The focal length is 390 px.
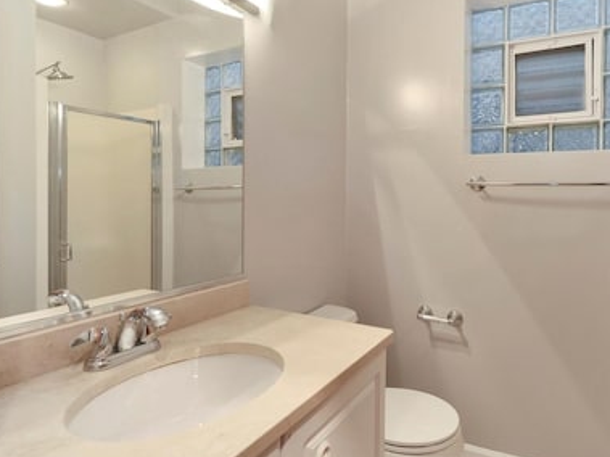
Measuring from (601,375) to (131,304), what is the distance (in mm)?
1677

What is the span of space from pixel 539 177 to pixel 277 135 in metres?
1.10

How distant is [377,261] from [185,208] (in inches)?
38.0

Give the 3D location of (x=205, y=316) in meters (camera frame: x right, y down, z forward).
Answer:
(-0.29, 0.27, 1.33)

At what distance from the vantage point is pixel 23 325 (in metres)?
0.98

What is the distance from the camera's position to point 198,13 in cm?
130

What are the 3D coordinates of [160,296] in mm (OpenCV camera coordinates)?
(-392, 188, 1226)

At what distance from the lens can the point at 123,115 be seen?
1.13 meters

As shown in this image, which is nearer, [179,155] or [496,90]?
[179,155]

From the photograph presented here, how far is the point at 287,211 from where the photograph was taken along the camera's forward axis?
1.66m

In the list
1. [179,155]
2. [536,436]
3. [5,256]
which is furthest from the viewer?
[536,436]

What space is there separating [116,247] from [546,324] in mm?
1563

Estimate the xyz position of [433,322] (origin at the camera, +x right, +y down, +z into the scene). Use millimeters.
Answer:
(614, 437, 1762)

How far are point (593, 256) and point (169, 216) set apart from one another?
1548 mm

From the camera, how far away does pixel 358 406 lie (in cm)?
99

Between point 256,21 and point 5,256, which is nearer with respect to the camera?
point 5,256

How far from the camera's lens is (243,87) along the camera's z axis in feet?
4.67

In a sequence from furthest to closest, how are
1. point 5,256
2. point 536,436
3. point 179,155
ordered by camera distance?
point 536,436, point 179,155, point 5,256

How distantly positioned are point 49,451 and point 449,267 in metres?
1.45

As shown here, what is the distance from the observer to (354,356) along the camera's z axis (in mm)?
950

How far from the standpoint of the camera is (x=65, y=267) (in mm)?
1050

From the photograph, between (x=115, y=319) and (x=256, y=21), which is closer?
(x=115, y=319)

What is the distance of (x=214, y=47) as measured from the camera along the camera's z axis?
4.45 feet
